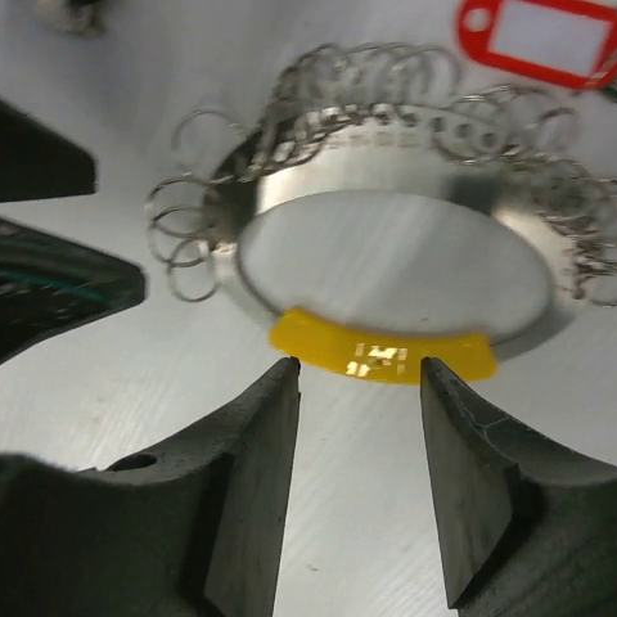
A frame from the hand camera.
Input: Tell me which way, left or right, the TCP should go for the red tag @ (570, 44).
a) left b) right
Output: b)
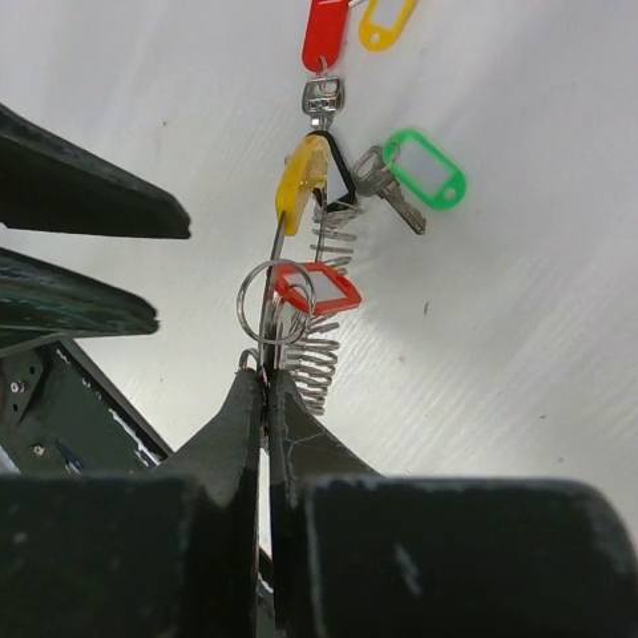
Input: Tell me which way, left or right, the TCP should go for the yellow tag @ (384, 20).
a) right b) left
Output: a)
